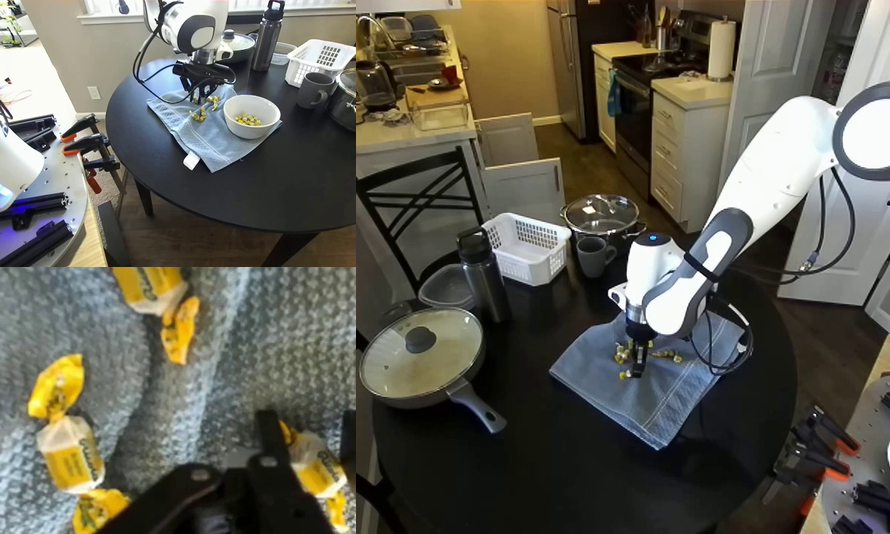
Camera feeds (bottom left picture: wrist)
Is it the spot at [292, 505] or the spot at [265, 287] that's closer to the camera? spot at [292, 505]
the depth at the single candy at [321, 473] in cm? Number only. 16.1
Please tell me the depth of the spot at [314, 488] as seen from the camera. [cm] Number only. 16.1
Determine whether the spot at [10, 471] is located at a distance greater than 20 centimeters from the camera. No.
how far away is the spot at [76, 307] from the camera in this shot
[cm] Number only. 14.7
Can you tell how far the spot at [210, 328] is from the camera in cm? Number only. 14.0
